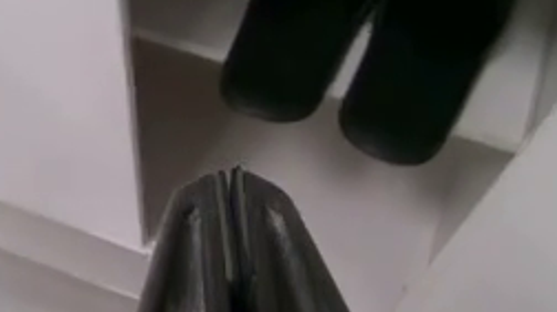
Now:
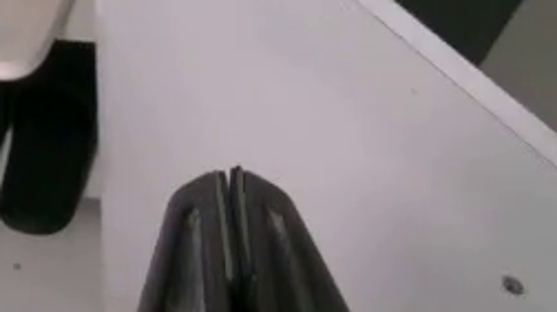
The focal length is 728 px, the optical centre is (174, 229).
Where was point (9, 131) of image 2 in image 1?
[367, 30]
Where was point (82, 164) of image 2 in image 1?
[462, 92]
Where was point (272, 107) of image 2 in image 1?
out of view
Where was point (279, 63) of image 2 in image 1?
out of view
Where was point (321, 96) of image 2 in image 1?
out of view
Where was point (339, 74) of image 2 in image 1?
out of view
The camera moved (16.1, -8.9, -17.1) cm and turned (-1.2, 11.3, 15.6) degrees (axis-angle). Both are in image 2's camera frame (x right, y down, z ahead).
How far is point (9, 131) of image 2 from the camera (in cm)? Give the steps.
Match in image 1: (367, 30)
Lens distortion: small
Corrected for the turn = (367, 30) rotated by (1.2, -11.3, -15.6) degrees = (161, -6)
Disparity in x = 161 − 9 = 152 px
Pixels from centre = 161 − 174 = -13 px
Depth = (focal length × move right − pixels from centre × move ahead) ÷ disparity = (728 × 16.1 − (-13) × (-17.1)) ÷ 152 = (11720.8 − 222.3) ÷ 152 = 11498.5 ÷ 152 = 75.6 cm
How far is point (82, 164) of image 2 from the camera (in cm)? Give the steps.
Match in image 1: (462, 92)
Lens distortion: small
Corrected for the turn = (462, 92) rotated by (1.2, -11.3, -15.6) degrees = (262, 33)
Disparity in x = 262 − 82 = 180 px
Pixels from centre = 262 − 174 = 88 px
Depth = (focal length × move right − pixels from centre × move ahead) ÷ disparity = (728 × 16.1 − 88 × (-17.1)) ÷ 180 = (11720.8 − (-1504.8)) ÷ 180 = 13225.6 ÷ 180 = 73.5 cm
